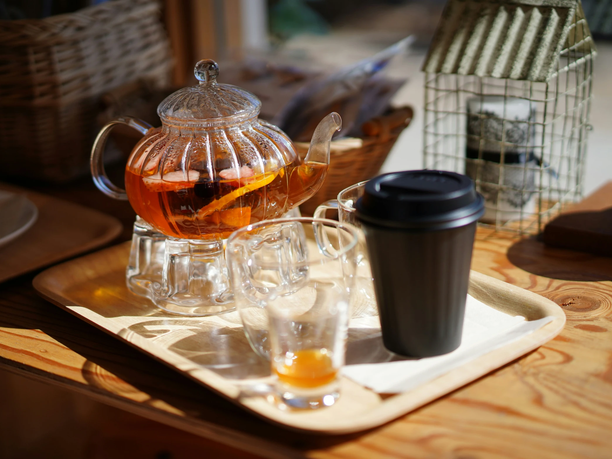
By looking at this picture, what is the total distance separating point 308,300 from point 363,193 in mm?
92

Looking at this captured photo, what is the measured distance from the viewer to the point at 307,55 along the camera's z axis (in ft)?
4.09

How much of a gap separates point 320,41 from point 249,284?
831 millimetres

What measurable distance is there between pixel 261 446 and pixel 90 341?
22 centimetres

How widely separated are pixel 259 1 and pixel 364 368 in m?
1.03

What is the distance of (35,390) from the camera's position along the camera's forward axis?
3.68ft

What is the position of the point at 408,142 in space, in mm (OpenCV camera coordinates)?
(202, -172, 1274)

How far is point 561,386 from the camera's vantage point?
468 mm

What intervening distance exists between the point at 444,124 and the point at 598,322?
406 millimetres

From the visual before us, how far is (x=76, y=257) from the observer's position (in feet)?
2.47

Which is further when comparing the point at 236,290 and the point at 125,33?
the point at 125,33

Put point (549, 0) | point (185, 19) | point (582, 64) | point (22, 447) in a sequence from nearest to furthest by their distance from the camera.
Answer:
point (549, 0) → point (582, 64) → point (22, 447) → point (185, 19)

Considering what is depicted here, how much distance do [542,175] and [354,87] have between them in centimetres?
28

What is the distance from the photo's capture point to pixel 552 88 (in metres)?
1.02

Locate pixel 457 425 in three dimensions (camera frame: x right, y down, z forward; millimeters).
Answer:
(101, 130, 430)

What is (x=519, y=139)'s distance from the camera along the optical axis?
2.44 feet

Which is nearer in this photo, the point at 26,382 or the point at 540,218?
the point at 540,218

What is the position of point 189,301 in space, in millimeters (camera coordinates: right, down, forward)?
(-110, 68, 613)

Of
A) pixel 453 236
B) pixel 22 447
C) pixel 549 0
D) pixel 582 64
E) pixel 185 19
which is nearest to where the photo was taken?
pixel 453 236

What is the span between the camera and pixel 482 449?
0.41 m

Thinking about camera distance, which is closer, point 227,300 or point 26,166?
point 227,300

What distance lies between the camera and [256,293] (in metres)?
0.51

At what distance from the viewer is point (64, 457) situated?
1048 millimetres
